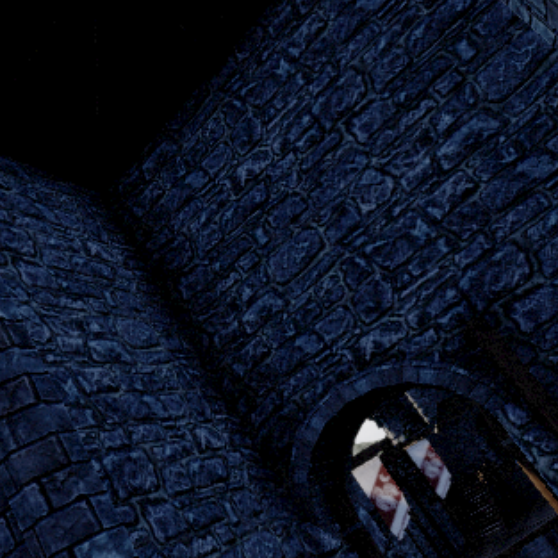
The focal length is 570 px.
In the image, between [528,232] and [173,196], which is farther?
[173,196]

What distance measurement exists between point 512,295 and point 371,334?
176cm

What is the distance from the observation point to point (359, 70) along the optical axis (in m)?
9.19

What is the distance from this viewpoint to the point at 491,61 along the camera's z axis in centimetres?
849

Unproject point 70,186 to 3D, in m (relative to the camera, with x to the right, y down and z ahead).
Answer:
(-3.65, -1.59, 9.82)

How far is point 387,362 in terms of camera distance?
8237mm

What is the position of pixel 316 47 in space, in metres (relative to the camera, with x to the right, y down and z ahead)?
(0.44, -3.38, 9.54)

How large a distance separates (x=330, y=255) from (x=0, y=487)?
6.72m

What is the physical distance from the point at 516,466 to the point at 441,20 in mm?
33699

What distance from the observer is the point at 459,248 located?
8.18 metres

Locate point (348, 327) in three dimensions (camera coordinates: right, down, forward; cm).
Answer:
(94, 74, 854)

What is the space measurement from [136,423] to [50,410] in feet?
12.9

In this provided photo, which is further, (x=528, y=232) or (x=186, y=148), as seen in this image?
(x=186, y=148)

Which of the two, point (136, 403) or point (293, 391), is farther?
point (293, 391)

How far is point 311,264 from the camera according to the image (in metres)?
8.94

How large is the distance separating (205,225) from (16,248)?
3.49m

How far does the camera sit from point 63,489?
2.54m

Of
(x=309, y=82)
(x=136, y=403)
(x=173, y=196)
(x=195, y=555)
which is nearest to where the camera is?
(x=195, y=555)

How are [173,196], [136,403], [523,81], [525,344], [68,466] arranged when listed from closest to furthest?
[68,466]
[136,403]
[525,344]
[523,81]
[173,196]

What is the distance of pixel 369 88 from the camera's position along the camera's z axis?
9.08m

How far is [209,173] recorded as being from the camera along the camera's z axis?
9.95 metres

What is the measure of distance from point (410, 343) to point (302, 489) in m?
2.61

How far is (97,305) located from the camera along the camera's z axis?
7.71 m
